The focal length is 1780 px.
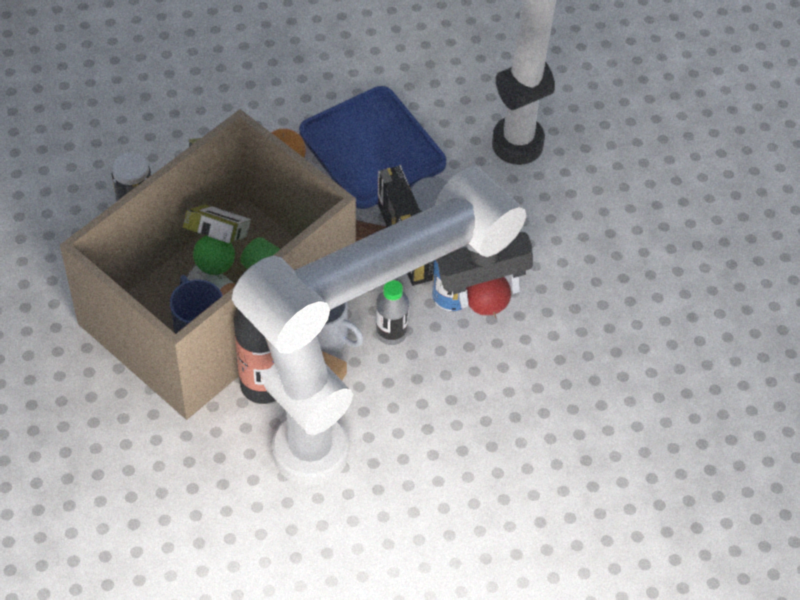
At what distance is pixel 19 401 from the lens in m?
2.811

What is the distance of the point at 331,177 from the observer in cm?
307.5

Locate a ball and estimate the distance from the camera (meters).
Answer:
(213, 255), 2.841 meters

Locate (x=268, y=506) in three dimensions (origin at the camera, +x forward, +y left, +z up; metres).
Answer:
(2.717, 0.201, -0.315)

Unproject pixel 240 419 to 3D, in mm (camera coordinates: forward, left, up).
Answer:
(2802, 251, -188)

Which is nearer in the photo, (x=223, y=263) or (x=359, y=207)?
(x=223, y=263)

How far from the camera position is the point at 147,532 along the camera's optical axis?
8.816 ft

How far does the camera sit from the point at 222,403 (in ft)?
9.243

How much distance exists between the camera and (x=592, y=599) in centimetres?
264.2

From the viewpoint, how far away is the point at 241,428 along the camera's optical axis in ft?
9.162

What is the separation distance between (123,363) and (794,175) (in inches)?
47.36

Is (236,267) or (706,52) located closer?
(236,267)

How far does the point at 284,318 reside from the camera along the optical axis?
7.621ft

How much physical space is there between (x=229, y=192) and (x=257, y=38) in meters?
0.403

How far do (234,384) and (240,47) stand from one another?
2.361 feet

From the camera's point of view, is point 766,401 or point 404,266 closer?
point 404,266

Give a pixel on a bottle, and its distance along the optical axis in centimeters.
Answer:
(392, 314), 281.3 centimeters

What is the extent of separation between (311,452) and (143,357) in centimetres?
30.6

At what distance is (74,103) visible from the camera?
3157 mm
